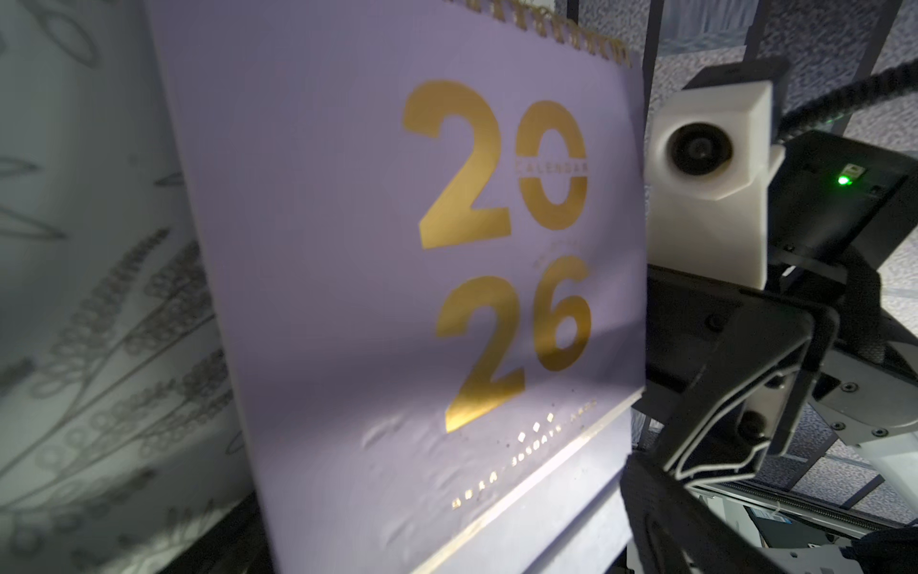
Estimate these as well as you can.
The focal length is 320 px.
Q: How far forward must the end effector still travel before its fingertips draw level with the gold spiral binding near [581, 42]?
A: 41 mm
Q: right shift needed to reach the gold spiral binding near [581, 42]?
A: yes
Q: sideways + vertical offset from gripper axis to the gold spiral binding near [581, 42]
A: right: 31 mm / up: 103 mm
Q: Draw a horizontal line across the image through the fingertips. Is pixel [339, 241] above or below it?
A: above
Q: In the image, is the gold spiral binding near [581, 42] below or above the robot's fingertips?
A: above
